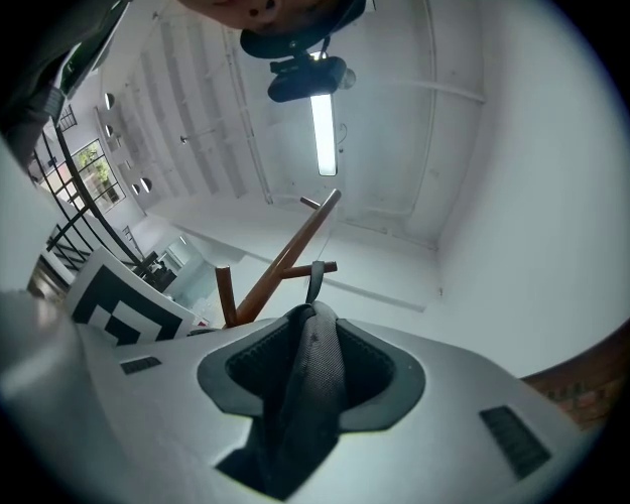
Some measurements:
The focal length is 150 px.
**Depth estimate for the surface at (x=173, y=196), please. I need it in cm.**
About 350.5 cm.

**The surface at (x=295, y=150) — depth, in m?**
About 2.080 m.

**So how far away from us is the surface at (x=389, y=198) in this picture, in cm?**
About 182.7 cm.

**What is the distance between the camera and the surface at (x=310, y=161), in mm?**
About 2109 mm.

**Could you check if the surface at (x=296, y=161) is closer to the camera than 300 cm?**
Yes.

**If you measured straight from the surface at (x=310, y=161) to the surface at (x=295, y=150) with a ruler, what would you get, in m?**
About 0.305 m.

